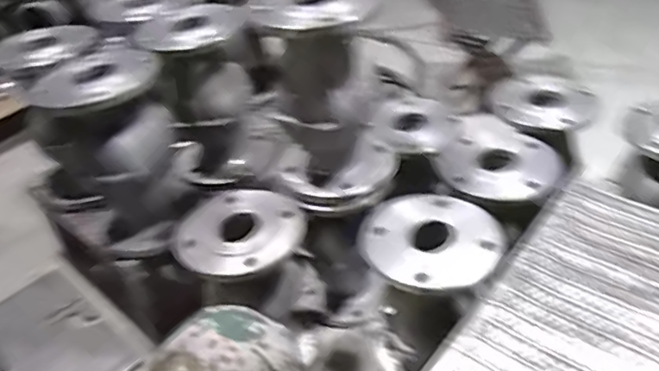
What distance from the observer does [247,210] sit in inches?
33.69

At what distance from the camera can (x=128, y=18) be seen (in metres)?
0.949

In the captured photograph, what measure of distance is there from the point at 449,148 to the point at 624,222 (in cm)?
27.9

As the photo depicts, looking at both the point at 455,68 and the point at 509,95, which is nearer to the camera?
the point at 509,95

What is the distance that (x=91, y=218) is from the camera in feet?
3.401

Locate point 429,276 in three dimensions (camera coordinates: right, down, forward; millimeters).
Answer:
(125, 113, 721)

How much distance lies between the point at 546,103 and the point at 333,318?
20.79 inches

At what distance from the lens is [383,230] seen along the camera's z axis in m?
0.783

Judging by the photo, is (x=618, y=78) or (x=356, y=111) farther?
(x=618, y=78)

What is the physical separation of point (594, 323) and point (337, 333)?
0.450m

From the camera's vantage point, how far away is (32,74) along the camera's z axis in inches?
34.46

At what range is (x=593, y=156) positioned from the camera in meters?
1.906

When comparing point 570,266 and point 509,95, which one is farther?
point 509,95

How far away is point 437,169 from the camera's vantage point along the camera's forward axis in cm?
92.1

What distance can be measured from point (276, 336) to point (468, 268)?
32.8 cm

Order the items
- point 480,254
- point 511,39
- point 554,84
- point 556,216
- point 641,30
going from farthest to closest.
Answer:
point 641,30
point 511,39
point 554,84
point 556,216
point 480,254

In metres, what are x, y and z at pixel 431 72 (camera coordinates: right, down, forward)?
(0.303, -0.334, 1.718)

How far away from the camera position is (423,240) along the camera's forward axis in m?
0.769

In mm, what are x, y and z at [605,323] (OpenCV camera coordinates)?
(350, 175, 736)

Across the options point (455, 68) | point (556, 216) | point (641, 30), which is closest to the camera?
point (556, 216)

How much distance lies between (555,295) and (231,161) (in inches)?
23.55

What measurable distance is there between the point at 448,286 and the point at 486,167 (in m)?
0.248

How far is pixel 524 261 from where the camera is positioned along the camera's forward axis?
0.812m
